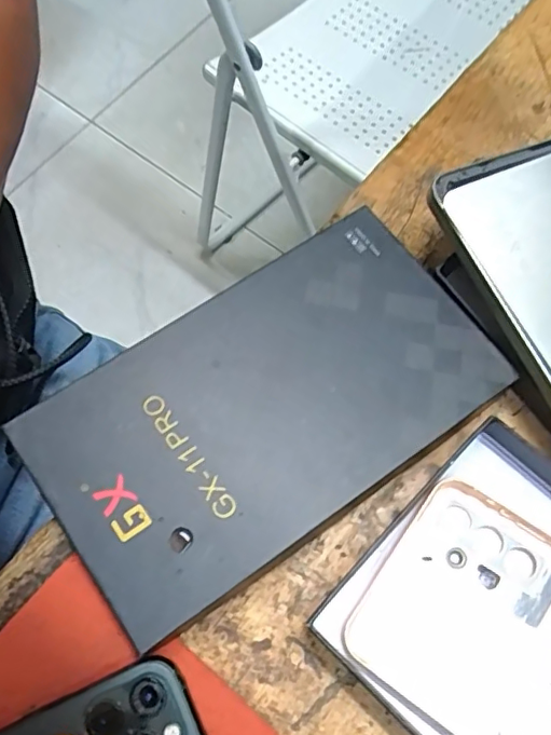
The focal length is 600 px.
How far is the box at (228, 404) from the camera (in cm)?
22.5
